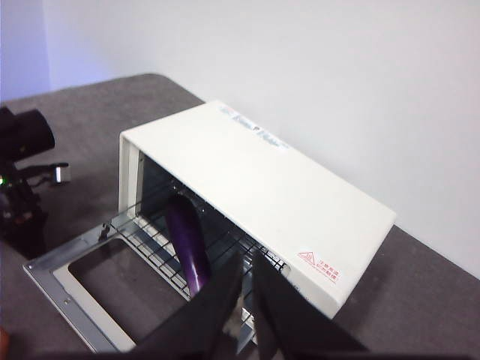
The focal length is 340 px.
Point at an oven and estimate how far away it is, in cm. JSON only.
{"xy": [262, 184], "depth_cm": 46.3}
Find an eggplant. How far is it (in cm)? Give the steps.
Pixel: (188, 243)
Edge pixels: (174, 248), (204, 241)
Apparent size = √((204 - 174)² + (248 - 241)²) = 31 px
Physical size ≈ 4.2 cm
Depth = focal length × physical size / apparent size = 340 × 4.2 / 31 = 46.1 cm
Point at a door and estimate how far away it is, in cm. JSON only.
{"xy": [56, 281], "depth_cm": 48.9}
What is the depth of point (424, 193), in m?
0.730
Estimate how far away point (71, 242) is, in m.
0.544
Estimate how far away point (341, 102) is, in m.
0.753
